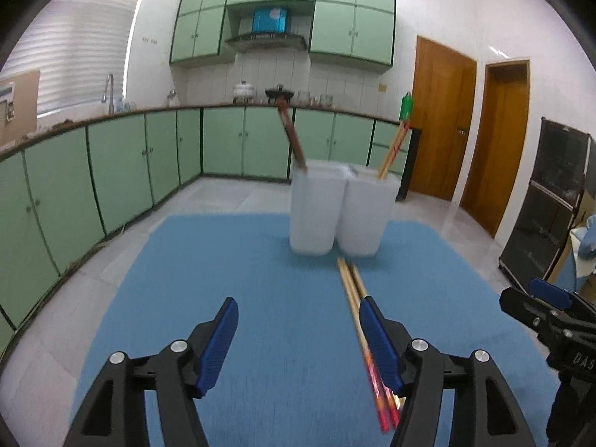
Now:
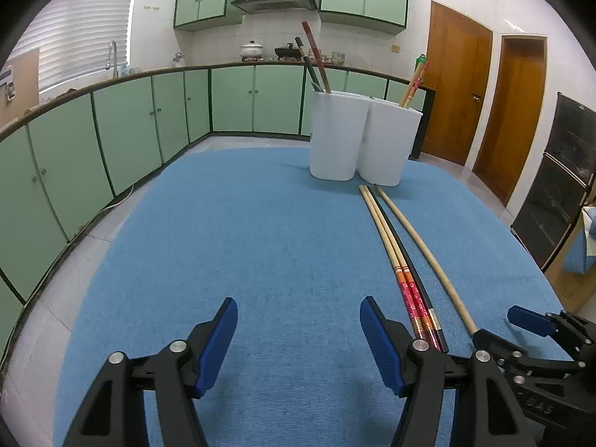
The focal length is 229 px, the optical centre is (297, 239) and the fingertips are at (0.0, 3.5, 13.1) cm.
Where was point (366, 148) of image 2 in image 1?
[344, 222]
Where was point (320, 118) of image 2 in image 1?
[299, 194]
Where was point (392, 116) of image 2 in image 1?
[369, 192]
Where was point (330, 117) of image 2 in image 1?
[308, 195]
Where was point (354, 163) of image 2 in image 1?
[332, 237]
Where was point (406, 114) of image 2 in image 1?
[382, 189]
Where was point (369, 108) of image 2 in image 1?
[346, 185]
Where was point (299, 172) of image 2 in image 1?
[279, 243]
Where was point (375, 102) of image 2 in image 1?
[352, 179]
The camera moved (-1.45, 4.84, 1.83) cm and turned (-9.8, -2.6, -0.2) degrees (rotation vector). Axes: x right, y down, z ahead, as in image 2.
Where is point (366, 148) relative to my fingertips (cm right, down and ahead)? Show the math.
In image 1: (344, 222)
Lens distortion: too large to triangulate
Depth by eye ≈ 28.7 cm
Right of the camera ≈ 9.4 cm
Down from the camera ≈ -12.6 cm
From the fingertips = (right, down, depth) − fingertips = (9.4, -12.6, 28.7) − (0.0, 3.5, 13.1) = (9.4, -16.1, 15.6) cm
Between the fingers? no
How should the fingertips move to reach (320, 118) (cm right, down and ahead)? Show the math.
In image 1: (299, 194)
Lens distortion: too large to triangulate
Depth by eye ≈ 25.9 cm
Right of the camera ≈ 2.8 cm
Down from the camera ≈ -15.3 cm
From the fingertips = (right, down, depth) − fingertips = (2.8, -15.3, 25.9) − (0.0, 3.5, 13.1) = (2.8, -18.8, 12.8) cm
Between the fingers? no
